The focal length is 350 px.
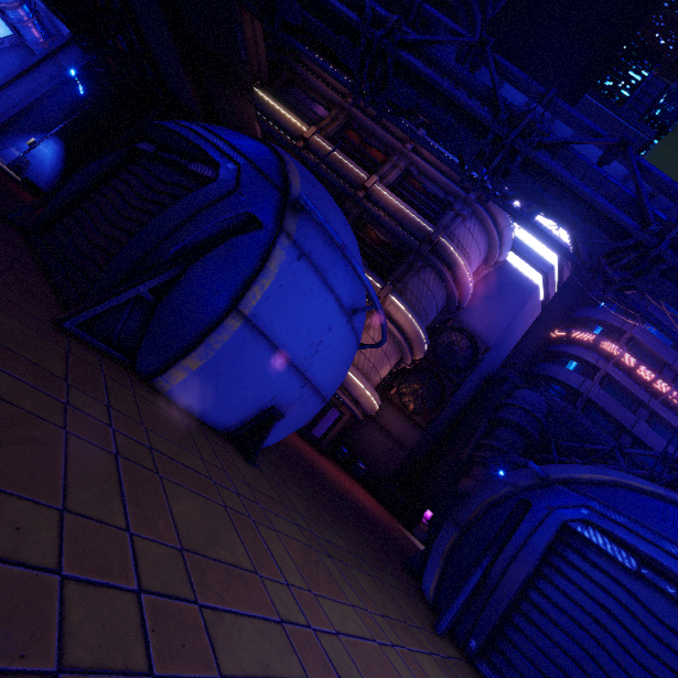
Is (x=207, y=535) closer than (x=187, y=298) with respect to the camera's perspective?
Yes

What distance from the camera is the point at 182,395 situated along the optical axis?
5.53m

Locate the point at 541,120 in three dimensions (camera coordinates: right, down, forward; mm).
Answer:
(6338, -6835, 11080)

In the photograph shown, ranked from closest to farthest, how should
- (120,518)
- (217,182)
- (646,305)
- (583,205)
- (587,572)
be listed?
(120,518)
(217,182)
(587,572)
(583,205)
(646,305)

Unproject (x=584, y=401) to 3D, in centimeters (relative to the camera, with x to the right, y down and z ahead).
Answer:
(2168, 554, 3144)

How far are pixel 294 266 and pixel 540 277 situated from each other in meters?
31.3

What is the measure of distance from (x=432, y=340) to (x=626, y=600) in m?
22.1

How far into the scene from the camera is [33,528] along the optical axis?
5.70ft

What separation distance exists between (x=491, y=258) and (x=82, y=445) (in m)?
25.4

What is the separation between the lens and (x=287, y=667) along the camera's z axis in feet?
7.70

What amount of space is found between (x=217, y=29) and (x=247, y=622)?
1935 cm

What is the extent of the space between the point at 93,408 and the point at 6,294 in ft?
6.50

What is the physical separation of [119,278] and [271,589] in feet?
14.6

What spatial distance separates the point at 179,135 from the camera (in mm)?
6009

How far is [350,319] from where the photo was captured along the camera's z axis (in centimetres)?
714

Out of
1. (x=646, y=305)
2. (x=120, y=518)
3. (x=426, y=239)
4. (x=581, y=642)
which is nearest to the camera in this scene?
(x=120, y=518)

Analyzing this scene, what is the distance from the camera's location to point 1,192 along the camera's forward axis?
10037 millimetres

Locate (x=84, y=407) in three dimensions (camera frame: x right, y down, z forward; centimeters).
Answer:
(-231, 62, 317)

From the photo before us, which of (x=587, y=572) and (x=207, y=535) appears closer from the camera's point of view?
(x=207, y=535)

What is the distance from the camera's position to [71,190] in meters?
7.49

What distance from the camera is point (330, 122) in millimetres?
22721

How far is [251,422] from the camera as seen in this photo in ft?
20.8

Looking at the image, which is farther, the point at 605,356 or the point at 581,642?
the point at 605,356
